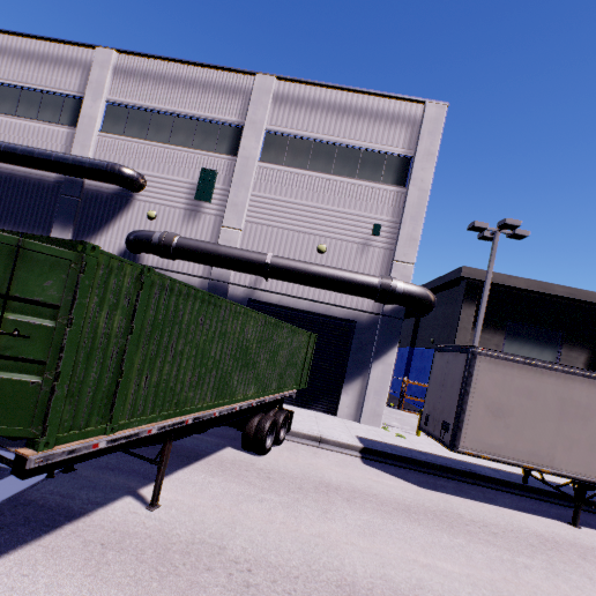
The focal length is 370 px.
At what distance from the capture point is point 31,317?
11.3ft

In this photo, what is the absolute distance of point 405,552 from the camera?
6178 millimetres

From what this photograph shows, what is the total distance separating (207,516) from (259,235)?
13.4m

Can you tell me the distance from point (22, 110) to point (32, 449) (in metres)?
21.5

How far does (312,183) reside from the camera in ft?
58.3

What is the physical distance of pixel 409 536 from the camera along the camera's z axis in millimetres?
6830

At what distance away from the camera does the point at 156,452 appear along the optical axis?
800 centimetres

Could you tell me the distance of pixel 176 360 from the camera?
5555 mm

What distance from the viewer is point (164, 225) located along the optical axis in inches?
688

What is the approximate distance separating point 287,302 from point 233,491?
10.8m

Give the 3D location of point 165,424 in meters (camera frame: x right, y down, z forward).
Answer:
(-2.00, 1.91, 5.32)

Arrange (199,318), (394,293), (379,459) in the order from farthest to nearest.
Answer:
(394,293), (379,459), (199,318)

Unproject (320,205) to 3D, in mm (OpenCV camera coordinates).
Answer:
(988, -4256, 17652)

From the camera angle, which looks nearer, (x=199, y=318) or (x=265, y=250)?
(x=199, y=318)

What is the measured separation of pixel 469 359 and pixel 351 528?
5.61m

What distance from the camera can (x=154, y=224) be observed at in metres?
17.5

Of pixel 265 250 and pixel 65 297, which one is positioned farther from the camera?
pixel 265 250

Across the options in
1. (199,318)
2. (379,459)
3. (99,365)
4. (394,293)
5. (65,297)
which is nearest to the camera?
(65,297)

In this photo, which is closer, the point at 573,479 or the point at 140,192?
the point at 573,479

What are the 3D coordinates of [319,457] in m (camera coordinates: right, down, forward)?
(0.61, 4.68, 10.51)

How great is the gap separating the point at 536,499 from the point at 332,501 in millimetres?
7862

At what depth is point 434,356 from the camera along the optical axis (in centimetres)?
1245

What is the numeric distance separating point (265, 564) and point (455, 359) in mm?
7987
